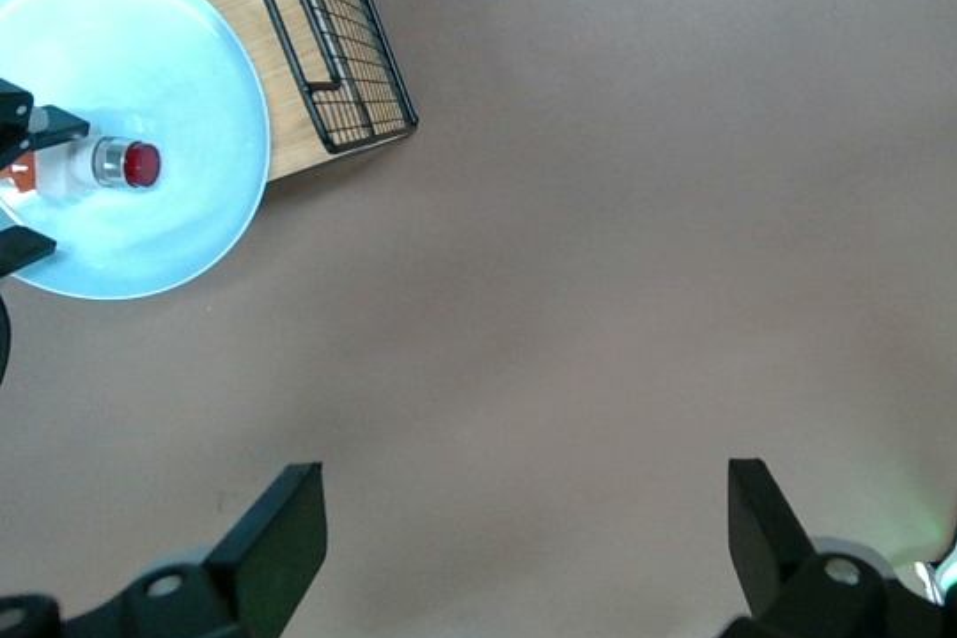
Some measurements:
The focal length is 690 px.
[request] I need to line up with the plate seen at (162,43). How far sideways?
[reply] Left: 20.1 cm.
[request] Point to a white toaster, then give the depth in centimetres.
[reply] Not found.
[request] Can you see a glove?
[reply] No.
